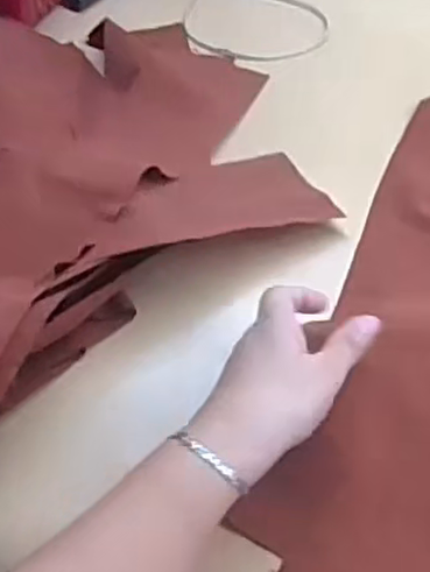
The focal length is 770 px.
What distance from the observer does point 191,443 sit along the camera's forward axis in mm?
379

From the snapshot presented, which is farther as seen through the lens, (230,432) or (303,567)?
(303,567)

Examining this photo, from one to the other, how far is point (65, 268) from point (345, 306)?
0.620ft

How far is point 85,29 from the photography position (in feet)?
2.289

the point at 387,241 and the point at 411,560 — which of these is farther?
the point at 387,241

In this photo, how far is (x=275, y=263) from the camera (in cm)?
54.7

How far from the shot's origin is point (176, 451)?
37.6 cm

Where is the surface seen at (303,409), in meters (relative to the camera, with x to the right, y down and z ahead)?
(0.045, 0.064, 0.403)

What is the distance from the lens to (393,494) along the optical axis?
0.451 meters

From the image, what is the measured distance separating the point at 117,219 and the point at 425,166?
0.242m

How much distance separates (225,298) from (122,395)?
0.099 m

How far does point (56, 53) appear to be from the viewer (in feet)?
2.143

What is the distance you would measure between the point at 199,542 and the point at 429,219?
30.3 cm

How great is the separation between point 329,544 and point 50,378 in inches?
7.84

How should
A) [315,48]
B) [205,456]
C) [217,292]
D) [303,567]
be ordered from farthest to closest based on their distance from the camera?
[315,48] → [217,292] → [303,567] → [205,456]

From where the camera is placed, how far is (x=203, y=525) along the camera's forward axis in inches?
14.62

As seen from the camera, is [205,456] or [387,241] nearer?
[205,456]

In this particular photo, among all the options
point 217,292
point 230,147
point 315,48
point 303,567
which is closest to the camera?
point 303,567

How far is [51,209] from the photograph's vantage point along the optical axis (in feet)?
1.754

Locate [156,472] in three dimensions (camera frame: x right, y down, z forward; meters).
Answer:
(-0.028, 0.089, 0.370)

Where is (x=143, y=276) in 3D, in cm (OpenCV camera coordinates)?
(-5.0, -0.7, 53.2)

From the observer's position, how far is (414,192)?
1.882 ft

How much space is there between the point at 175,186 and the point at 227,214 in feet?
0.139
